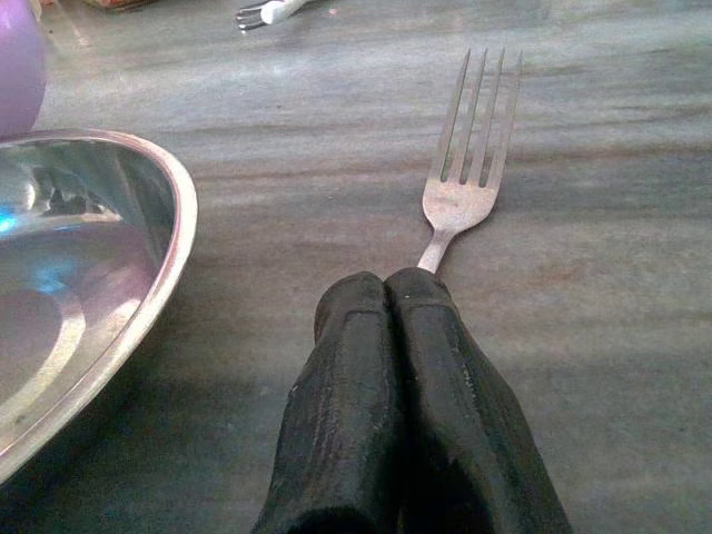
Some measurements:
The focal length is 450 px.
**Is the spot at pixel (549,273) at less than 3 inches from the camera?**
no

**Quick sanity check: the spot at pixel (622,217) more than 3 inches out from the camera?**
yes

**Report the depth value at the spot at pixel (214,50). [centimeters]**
26.8 centimeters

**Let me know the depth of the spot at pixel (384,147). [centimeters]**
16.6 centimeters

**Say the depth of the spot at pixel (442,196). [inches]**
5.5 inches

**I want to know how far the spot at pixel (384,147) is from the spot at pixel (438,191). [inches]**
1.4 inches

